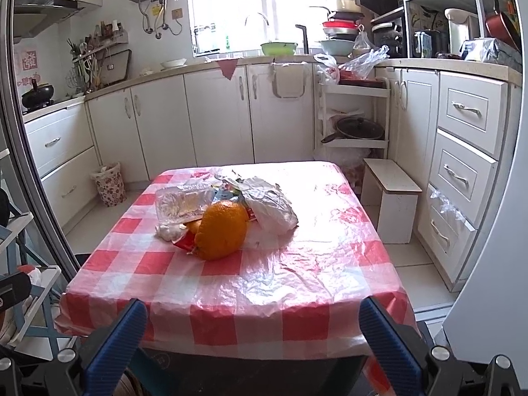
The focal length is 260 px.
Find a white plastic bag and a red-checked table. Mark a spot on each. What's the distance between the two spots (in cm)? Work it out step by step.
White plastic bag: at (271, 203), depth ≈ 41.5 cm
Red-checked table: at (294, 283), depth ≈ 32.4 cm
Difference across the image ≈ 11.2 cm
Depth difference = 41.5 - 32.4 = 9.1 cm
Straight-line distance = √(difference across the image² + depth difference²) = √(11.2² + 9.1²) = 14.4 cm
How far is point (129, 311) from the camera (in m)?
0.099
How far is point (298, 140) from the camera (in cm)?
146.5
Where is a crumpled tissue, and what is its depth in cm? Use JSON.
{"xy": [166, 232], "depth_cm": 43.8}
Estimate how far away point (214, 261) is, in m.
0.379
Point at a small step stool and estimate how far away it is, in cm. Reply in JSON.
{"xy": [391, 199], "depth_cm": 90.9}
